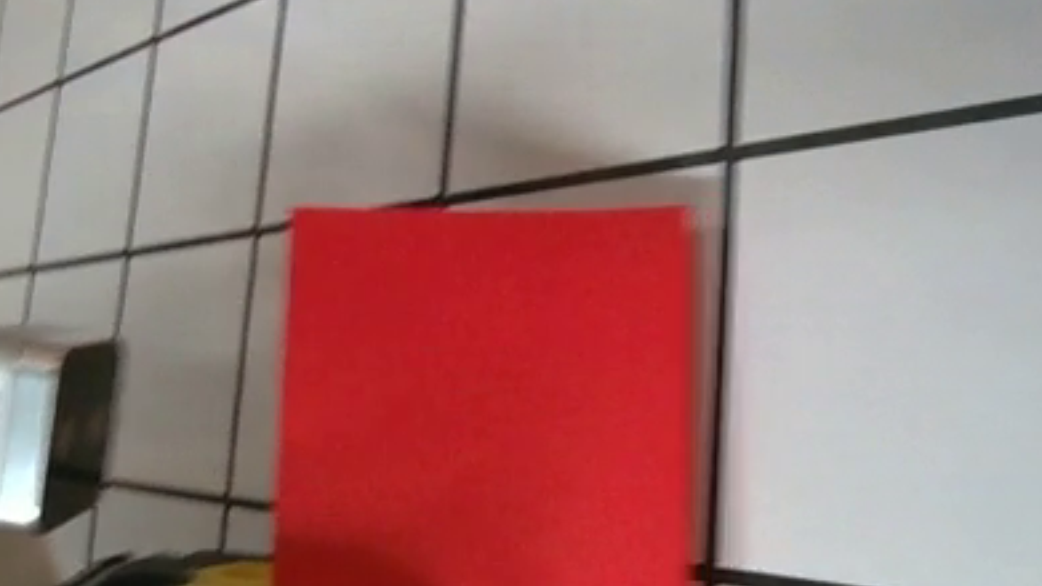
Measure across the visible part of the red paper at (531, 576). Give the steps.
Real size ≈ 9.7 cm
Opposite edges: (275, 573), (685, 578)
Size in the image = √((685 - 275)² + (578 - 573)²) = 410 px
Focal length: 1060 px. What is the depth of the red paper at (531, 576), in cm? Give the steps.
Depth = focal length × real size / size in the image = 1060 × 9.7 / 410 = 25.1 cm
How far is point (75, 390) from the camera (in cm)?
23.8
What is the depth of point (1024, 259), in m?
0.204
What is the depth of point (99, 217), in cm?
49.3
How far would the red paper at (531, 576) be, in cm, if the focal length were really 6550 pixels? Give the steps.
Depth = focal length × real size / size in the image = 6550 × 9.7 / 410 = 155.0 cm
